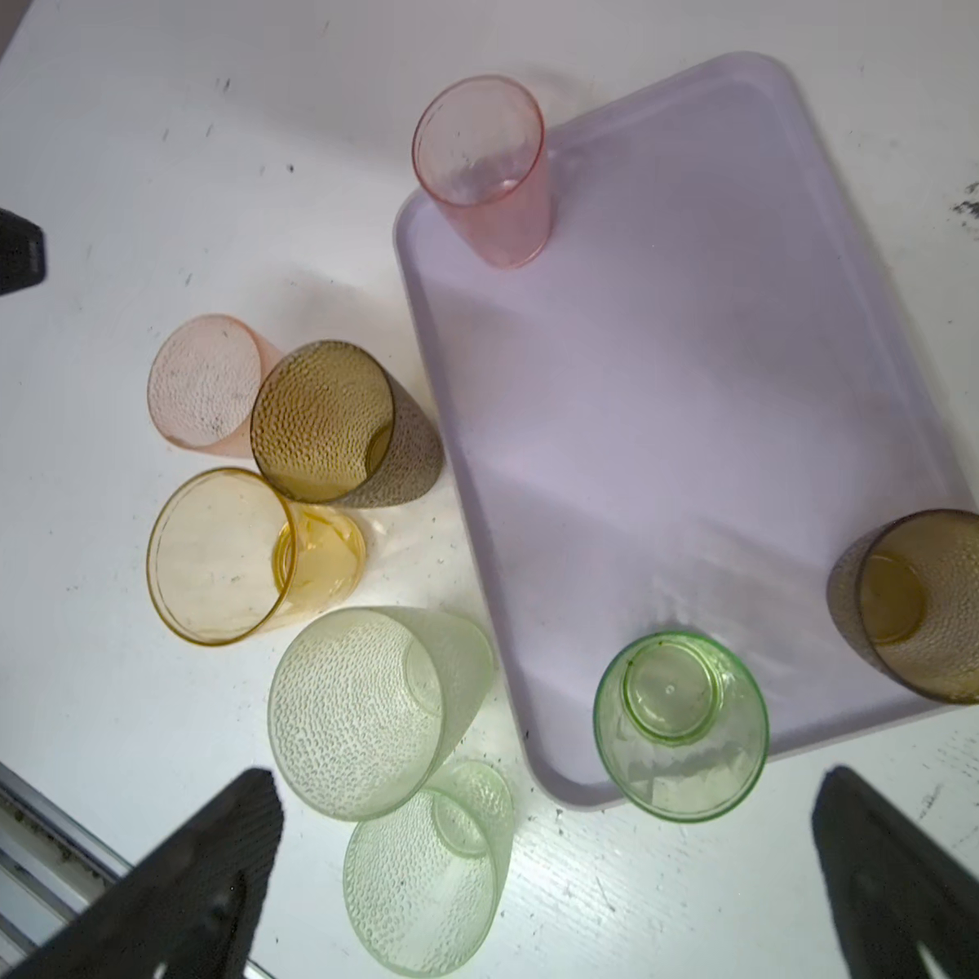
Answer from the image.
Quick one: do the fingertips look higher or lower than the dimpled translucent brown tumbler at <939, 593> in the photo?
lower

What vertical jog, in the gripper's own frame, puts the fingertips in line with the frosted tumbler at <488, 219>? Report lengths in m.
0.072 m up

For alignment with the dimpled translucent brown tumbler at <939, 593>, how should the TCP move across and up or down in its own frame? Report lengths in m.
0.205 m to the right, then 0.089 m down

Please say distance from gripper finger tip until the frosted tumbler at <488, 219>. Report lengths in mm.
278 mm

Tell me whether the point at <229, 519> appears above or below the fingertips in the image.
above

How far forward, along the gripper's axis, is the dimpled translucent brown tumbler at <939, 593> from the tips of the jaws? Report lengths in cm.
16.5 cm

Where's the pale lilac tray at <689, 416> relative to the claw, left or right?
right

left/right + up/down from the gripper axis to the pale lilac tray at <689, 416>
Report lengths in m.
0.089 m to the right, then 0.030 m down

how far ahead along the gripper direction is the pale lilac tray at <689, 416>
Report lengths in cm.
25.1 cm

